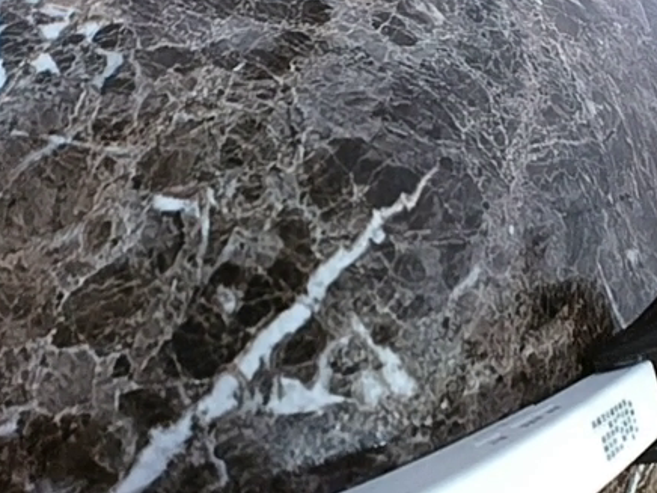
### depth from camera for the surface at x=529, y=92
Approximately 8.3 in.

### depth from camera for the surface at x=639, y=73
Approximately 12.2 in.

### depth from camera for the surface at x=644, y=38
Approximately 13.5 in.

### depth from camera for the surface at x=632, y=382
Approximately 6.0 in.

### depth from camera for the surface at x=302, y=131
Approximately 5.6 in.

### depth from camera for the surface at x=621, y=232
Approximately 8.9 in.

